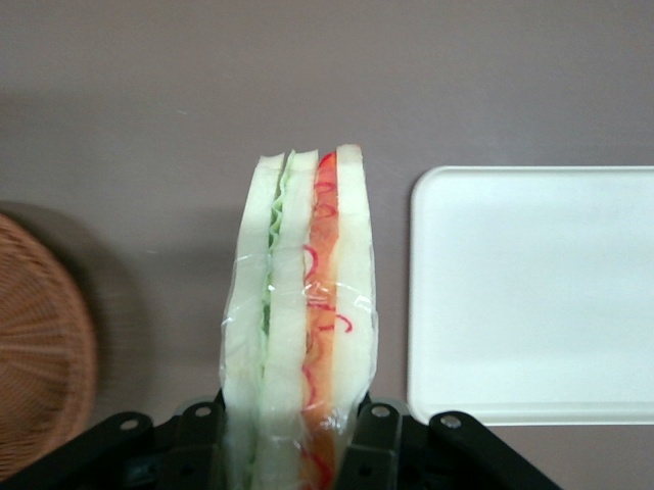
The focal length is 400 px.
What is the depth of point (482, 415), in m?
0.414
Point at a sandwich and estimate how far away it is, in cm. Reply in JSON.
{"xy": [301, 327], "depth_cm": 12.5}
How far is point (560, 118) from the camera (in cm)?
38.6
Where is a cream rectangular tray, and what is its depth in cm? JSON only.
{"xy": [530, 297], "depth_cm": 40.2}
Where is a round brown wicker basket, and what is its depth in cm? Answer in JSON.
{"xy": [41, 347], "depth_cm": 39.0}
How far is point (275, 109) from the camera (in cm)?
38.4
